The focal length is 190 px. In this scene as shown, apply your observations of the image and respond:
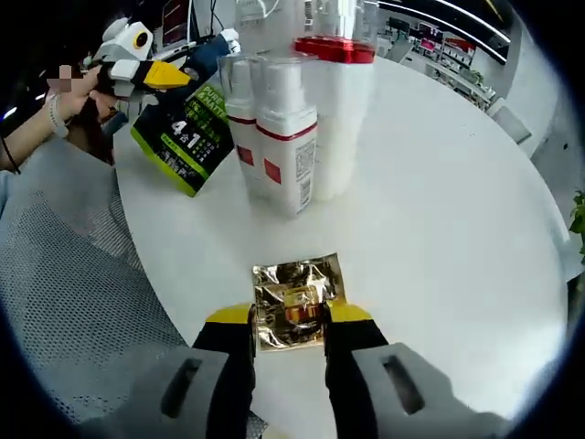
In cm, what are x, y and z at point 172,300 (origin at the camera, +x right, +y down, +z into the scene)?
(-9.5, 6.5, 12.3)

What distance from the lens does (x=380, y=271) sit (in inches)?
5.20

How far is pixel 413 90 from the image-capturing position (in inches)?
14.40

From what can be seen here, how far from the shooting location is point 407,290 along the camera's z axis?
0.12 meters

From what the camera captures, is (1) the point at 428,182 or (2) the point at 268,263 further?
(1) the point at 428,182

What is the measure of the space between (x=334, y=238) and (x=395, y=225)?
0.193 ft

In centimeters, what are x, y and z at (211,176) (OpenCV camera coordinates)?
(-8.4, -4.4, 18.8)

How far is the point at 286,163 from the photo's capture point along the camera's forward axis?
10.5cm

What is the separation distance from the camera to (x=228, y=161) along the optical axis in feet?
0.65

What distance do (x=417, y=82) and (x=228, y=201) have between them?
28.01 inches

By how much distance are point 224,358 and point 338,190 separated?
149 millimetres

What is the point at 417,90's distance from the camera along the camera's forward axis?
14.71 inches

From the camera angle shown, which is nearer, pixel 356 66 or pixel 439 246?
pixel 356 66

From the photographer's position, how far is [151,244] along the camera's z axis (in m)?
0.15

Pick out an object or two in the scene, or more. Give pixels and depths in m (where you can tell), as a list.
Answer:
- round white counter (439, 229): 0.147 m
- grey mesh chair (73, 302)
- black-and-green pouch (187, 128): 0.150 m
- gold foil sachet (291, 302): 0.121 m

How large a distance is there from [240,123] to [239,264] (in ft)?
0.33

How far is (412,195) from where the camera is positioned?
0.555 ft

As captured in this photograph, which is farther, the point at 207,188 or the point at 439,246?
the point at 207,188
